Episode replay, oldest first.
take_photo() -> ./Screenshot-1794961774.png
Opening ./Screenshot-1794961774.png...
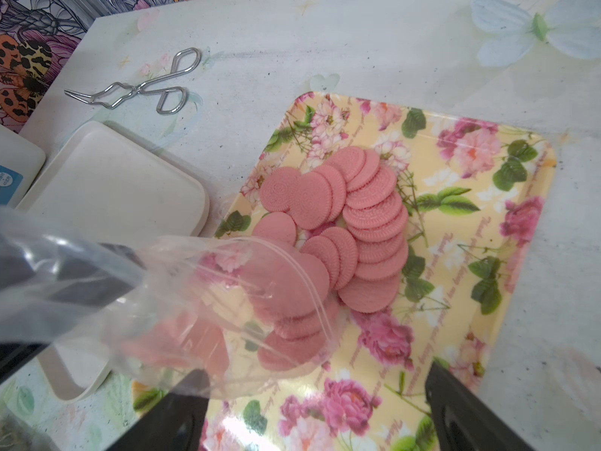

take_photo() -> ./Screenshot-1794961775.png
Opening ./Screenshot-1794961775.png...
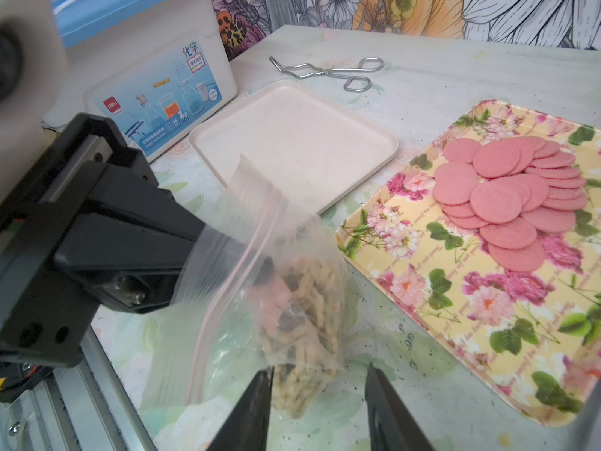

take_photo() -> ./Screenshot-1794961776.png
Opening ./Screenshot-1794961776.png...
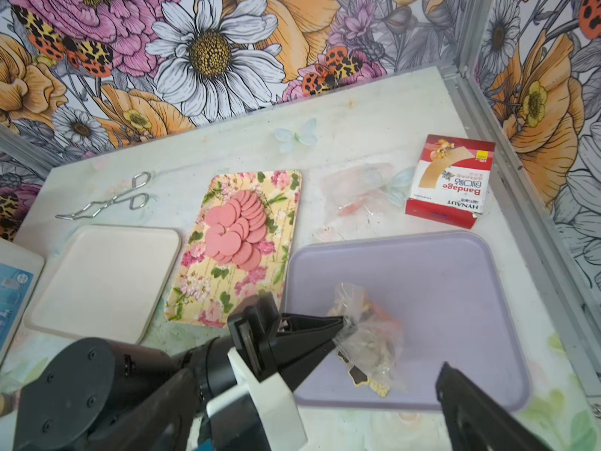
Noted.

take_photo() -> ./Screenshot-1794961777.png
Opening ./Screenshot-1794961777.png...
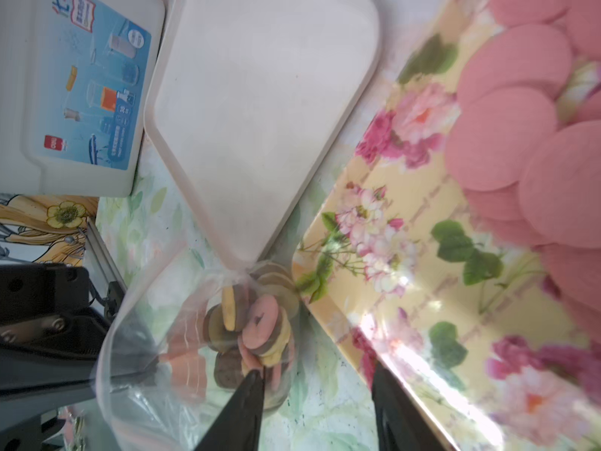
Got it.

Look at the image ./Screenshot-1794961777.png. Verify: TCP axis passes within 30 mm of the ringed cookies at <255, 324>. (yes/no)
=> No
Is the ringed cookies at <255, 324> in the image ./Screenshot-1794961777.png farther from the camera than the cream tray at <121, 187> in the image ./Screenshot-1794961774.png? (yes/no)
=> No
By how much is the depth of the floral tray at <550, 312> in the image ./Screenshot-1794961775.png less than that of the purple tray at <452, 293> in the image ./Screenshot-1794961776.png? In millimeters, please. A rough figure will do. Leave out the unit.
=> 159
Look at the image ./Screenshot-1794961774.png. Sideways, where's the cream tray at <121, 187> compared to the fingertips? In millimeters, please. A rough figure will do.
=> left: 248
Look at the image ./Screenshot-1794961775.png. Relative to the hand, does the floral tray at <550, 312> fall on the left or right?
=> right
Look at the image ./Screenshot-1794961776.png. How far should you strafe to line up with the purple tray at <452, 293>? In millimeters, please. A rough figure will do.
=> right: 189
